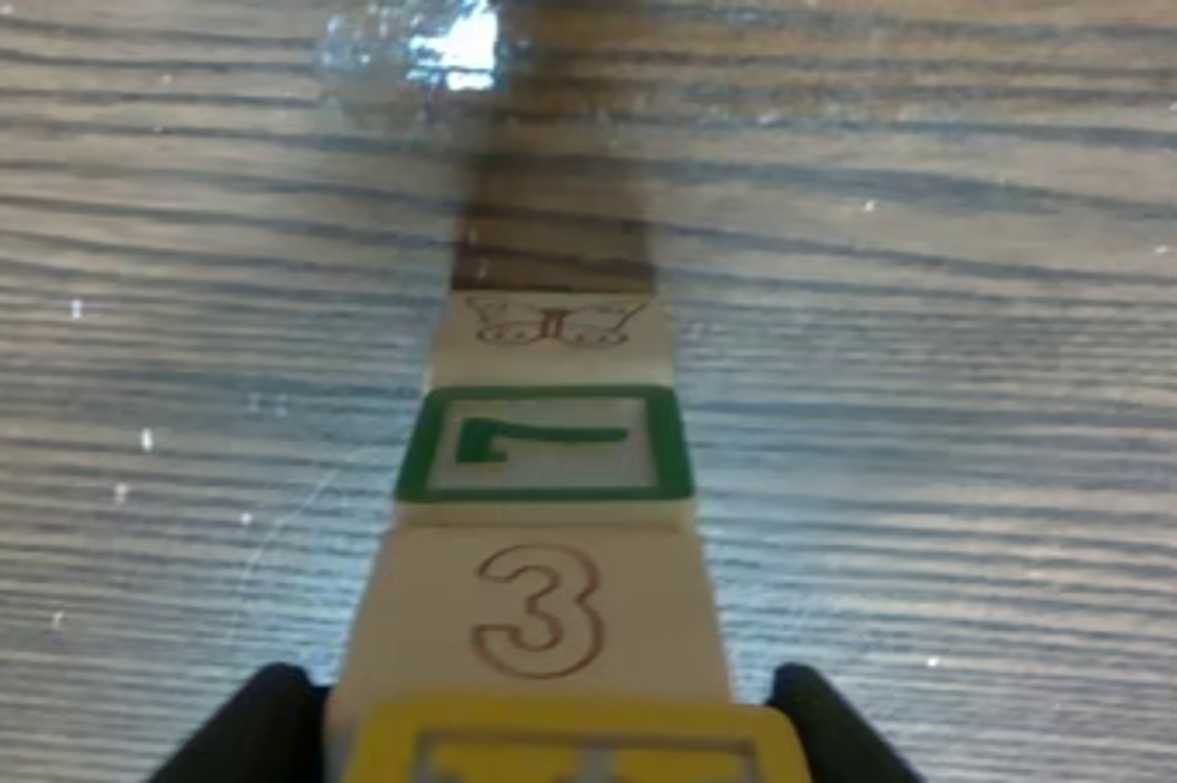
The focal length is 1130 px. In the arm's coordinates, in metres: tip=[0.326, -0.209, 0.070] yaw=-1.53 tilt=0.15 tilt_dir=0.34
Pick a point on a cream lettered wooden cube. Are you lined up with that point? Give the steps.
Cream lettered wooden cube: at (519, 336)
Where the gripper would land: (528, 399)
Offset right in the image ≈ 0.000 m
Offset up in the image ≈ 0.015 m
Image right, in the arm's axes = (cos(yaw), sin(yaw)) = (cos(-1.53), sin(-1.53)) = (0.041, -0.999)
Image up, in the arm's axes = (-sin(yaw), cos(yaw)) = (0.999, 0.041)
Move = offset right × image right + offset up × image up = 0.000 × (0.041, -0.999) + 0.015 × (0.999, 0.041) = (0.015, 0.001) m
New position = tip + move = (0.326, -0.209) + (0.015, 0.001) = (0.341, -0.208) m
Distance to move = √(0.015² + 0.001²) = 0.015 m
Lined up (within 0.02 m)? 0.015 < 0.02, so yes
